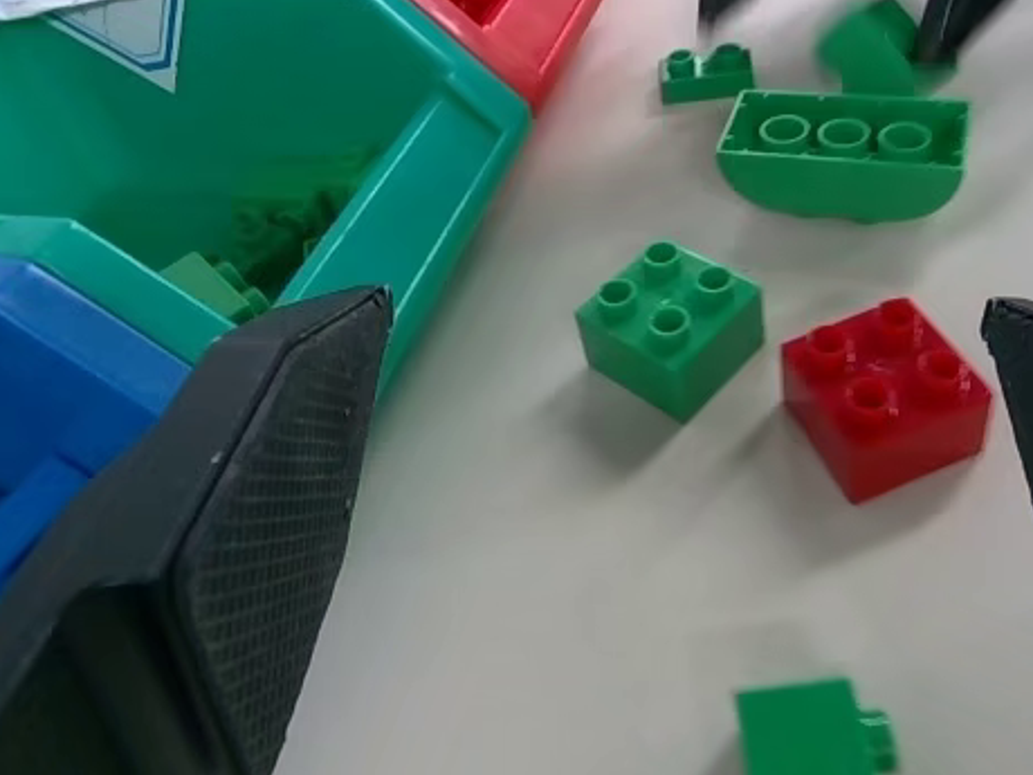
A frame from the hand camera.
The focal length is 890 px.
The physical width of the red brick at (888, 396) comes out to 0.036 metres.
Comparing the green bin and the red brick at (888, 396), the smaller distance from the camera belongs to the red brick.
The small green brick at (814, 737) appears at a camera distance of 0.138 metres.
